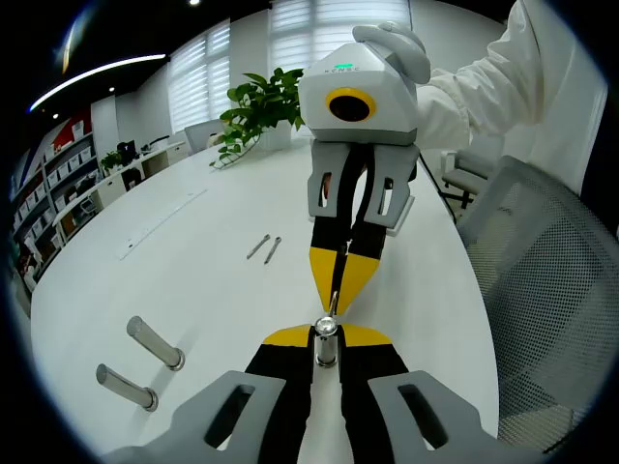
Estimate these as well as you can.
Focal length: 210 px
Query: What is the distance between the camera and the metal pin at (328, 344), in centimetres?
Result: It's 12.2 centimetres away.
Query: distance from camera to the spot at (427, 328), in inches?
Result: Depth: 6.6 inches.
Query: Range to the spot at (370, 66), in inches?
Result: It's about 2.9 inches away.
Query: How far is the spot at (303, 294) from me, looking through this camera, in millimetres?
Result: Looks like 210 millimetres.
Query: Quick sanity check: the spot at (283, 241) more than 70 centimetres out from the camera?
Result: No
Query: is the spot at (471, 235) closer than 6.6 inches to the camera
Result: No
